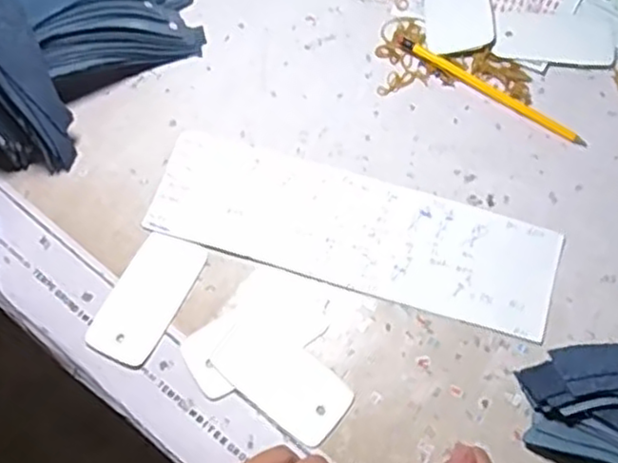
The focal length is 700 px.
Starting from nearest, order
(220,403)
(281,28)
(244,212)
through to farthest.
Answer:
(220,403) → (244,212) → (281,28)

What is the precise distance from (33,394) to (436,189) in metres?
1.137

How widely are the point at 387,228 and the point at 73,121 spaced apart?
0.281 meters

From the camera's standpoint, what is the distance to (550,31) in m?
0.604

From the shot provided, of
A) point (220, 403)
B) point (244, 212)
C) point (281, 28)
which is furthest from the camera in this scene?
point (281, 28)

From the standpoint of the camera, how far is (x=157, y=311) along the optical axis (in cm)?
53.8

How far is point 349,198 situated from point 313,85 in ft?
0.375

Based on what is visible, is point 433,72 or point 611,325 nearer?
point 611,325

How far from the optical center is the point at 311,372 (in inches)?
20.28

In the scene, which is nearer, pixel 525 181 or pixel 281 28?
pixel 525 181

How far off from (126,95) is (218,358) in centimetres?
24.9

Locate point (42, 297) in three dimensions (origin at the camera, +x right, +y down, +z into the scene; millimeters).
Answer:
(-206, 51, 558)

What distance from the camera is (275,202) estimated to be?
0.567 meters

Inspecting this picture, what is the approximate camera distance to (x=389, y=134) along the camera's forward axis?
0.582m

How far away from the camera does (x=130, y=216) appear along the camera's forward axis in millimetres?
571

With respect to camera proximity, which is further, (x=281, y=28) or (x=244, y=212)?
(x=281, y=28)

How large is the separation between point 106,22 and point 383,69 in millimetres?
231

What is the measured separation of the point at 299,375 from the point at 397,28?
31.7 centimetres

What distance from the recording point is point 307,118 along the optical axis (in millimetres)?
594

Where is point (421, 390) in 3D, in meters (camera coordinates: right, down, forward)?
(0.081, 0.115, 0.503)

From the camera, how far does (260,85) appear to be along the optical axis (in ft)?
2.001

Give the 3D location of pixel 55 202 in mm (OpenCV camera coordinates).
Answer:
(-204, -23, 580)

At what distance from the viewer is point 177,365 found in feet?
1.716
